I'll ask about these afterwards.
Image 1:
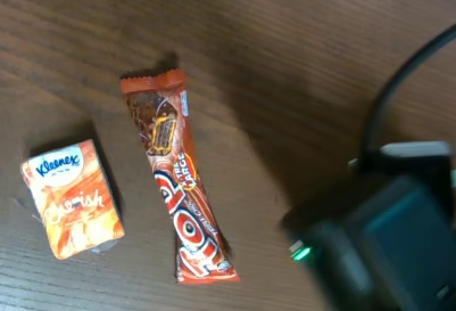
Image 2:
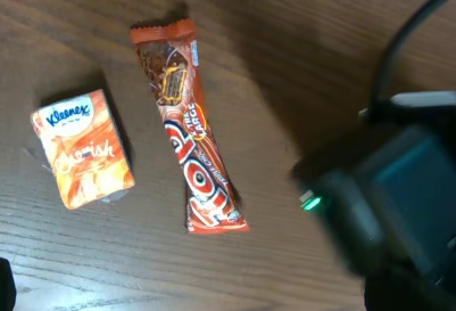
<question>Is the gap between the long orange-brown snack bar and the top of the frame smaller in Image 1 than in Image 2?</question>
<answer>No</answer>
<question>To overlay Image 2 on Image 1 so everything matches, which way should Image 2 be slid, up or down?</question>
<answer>Down</answer>
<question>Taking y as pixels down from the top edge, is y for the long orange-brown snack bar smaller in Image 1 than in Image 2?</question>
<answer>No</answer>
